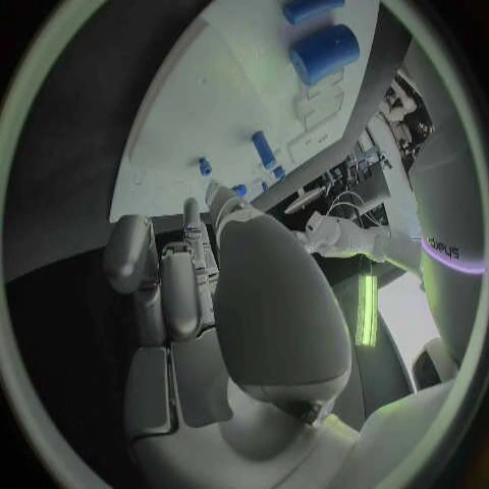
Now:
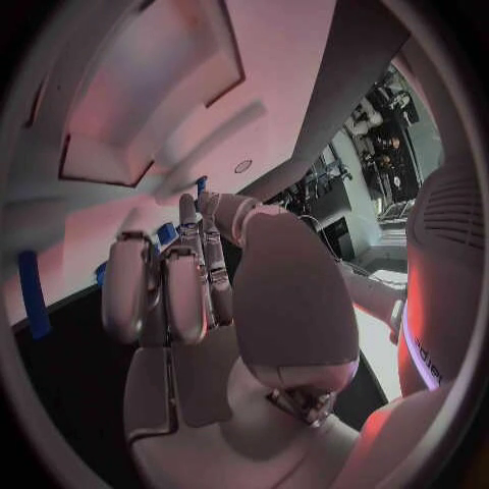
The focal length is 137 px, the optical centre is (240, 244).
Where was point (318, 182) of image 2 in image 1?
[358, 168]
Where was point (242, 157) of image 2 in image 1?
[323, 136]
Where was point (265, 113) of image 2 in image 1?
[336, 118]
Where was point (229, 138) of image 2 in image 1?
[323, 126]
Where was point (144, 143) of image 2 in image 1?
[316, 123]
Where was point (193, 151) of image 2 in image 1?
[312, 129]
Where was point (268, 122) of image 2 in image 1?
[335, 121]
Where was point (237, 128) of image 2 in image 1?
[326, 123]
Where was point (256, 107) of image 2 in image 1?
[334, 116]
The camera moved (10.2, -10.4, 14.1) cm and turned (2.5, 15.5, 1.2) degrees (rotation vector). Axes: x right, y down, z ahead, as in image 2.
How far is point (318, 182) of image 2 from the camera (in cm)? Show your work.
In image 1: (358, 168)
Lens distortion: too large to triangulate
Depth by eye ~ 129.9 cm
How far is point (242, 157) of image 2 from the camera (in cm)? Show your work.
In image 1: (323, 136)
Lens distortion: too large to triangulate
Depth by eye ~ 13.2 cm
